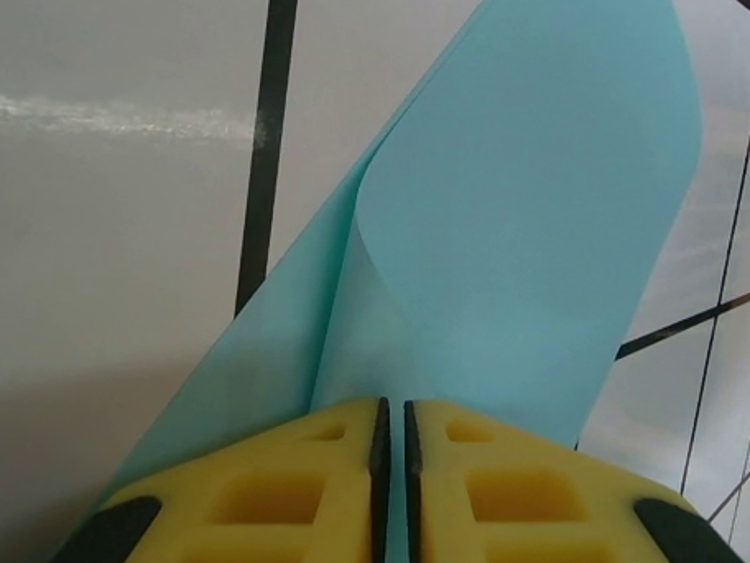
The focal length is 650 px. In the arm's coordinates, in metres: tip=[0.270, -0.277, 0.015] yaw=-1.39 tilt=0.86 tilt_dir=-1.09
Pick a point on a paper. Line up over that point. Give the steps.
Paper: pixel (474, 265)
Spot straight below the gripper: (366, 411)
Offset right in the image: about 0.025 m
Offset up in the image: about 0.017 m
Image right, in the arm's axes = (cos(yaw), sin(yaw)) = (cos(-1.39), sin(-1.39)) = (0.180, -0.984)
Image up, in the arm's axes = (-sin(yaw), cos(yaw)) = (0.984, 0.180)
Move = offset right * image right + offset up * image up = 0.025 * (0.180, -0.984) + 0.017 * (0.984, 0.180) = (0.021, -0.022) m
New position = tip + move = (0.270, -0.277) + (0.021, -0.022) = (0.291, -0.299) m
Length of the move = sqrt(0.021^2 + (-0.022)^2) = 0.030 m
Lined up before the move (within 0.02 m)? 0.030 >= 0.02, so no
